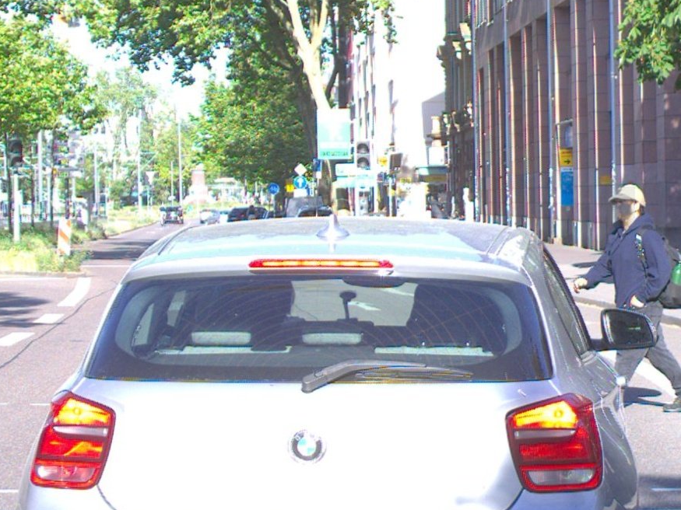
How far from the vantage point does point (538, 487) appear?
22.4 feet

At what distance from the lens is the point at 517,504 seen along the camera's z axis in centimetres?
700

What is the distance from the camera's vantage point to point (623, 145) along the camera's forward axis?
239 feet

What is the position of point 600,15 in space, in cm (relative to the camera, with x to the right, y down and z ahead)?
(748, -686, 7644)

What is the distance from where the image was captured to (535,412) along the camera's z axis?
7.03 metres

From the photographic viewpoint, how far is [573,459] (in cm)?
702

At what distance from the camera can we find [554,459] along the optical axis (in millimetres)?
7026

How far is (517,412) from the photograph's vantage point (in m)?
6.99

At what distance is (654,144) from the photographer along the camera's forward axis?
221ft

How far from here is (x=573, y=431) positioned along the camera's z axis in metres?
7.84
